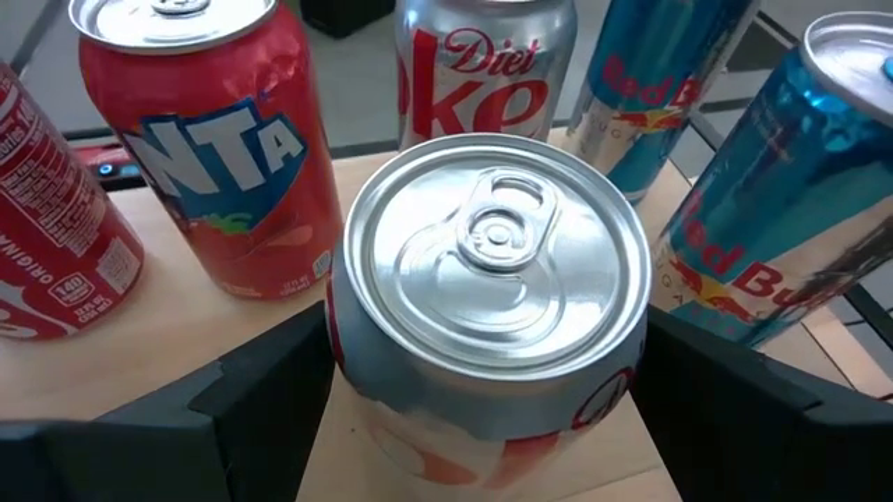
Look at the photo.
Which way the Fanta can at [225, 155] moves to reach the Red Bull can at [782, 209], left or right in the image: right.
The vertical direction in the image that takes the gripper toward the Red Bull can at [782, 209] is up.
